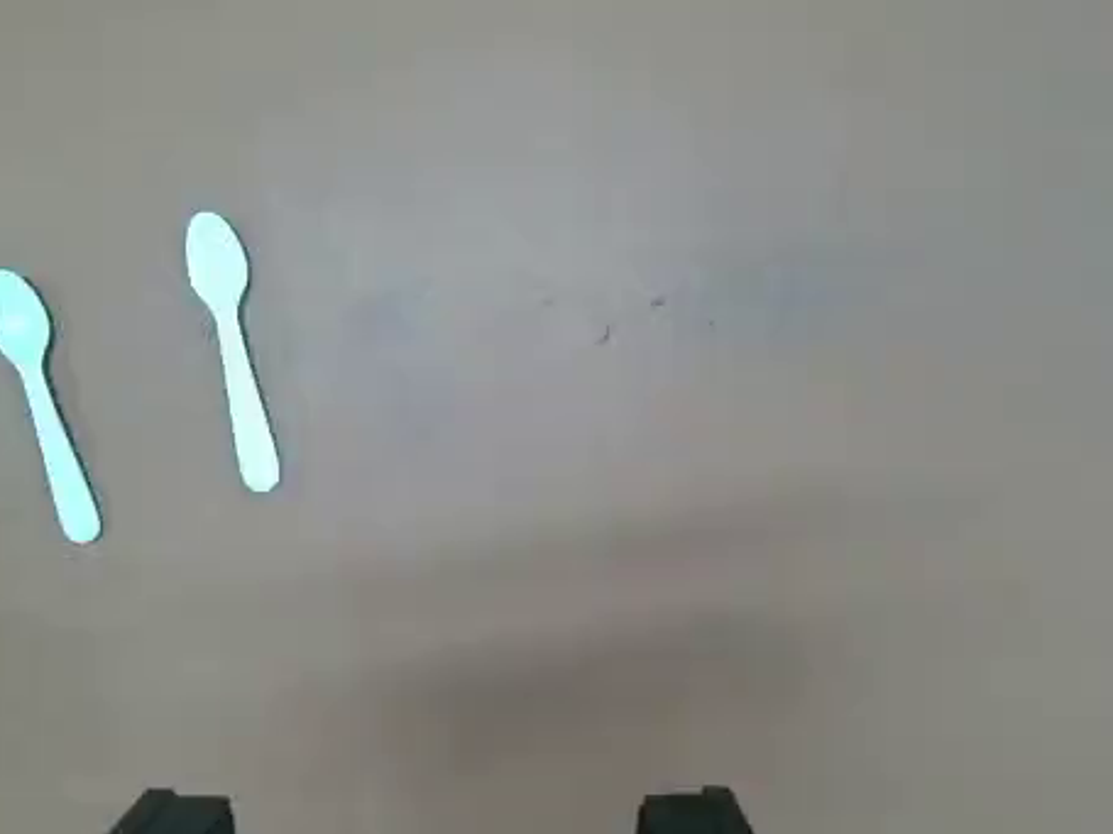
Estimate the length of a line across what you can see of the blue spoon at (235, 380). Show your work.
True size: about 15.7 cm
Endpoints: (210, 214), (253, 489)
Size in the image = sqrt((253 - 210)^2 + (489 - 214)^2) = 278 px
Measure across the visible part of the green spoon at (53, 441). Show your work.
True size: about 16.1 cm
Endpoints: (4, 269), (82, 542)
Size in the image = sqrt((82 - 4)^2 + (542 - 269)^2) = 284 px
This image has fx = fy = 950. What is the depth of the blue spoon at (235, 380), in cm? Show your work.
Distance from the camera = focal length * true size / size in the image = 950 * 15.7 / 278 = 53.7 cm
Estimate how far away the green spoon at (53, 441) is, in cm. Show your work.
Distance from the camera = focal length * true size / size in the image = 950 * 16.1 / 284 = 53.9 cm
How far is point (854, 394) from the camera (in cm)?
53.8
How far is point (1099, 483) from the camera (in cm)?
54.2
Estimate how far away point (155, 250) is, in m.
0.533
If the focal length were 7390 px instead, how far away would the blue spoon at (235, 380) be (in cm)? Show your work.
Distance from the camera = focal length * true size / size in the image = 7390 * 15.7 / 278 = 417.3 cm
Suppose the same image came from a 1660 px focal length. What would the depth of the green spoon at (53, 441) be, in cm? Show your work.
Distance from the camera = focal length * true size / size in the image = 1660 * 16.1 / 284 = 94.1 cm
